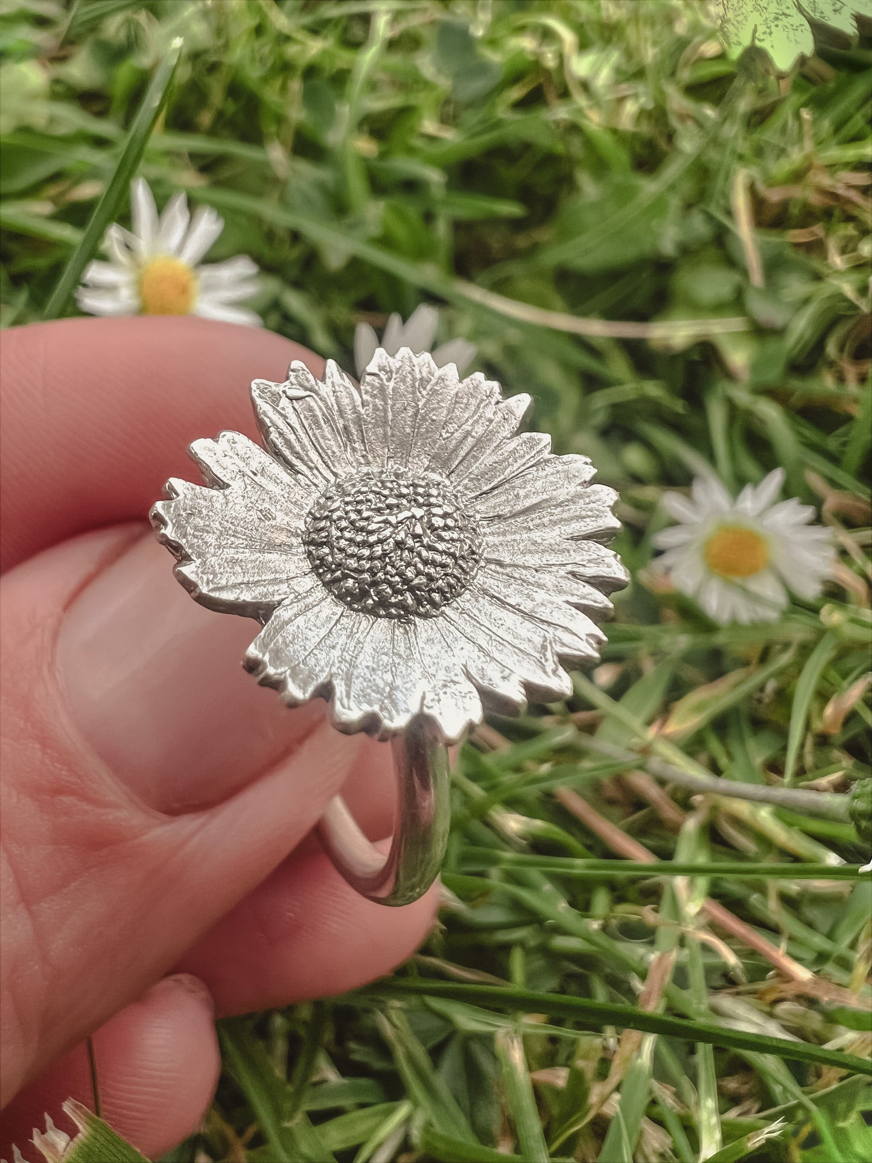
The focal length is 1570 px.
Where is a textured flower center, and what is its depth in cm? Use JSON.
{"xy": [392, 543], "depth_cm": 8.1}
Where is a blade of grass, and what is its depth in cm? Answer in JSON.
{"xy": [117, 180], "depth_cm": 10.7}
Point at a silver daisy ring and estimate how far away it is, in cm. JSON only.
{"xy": [397, 571], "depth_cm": 8.1}
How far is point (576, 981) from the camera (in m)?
0.107
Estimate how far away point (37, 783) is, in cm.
8.9
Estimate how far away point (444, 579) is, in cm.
8.2
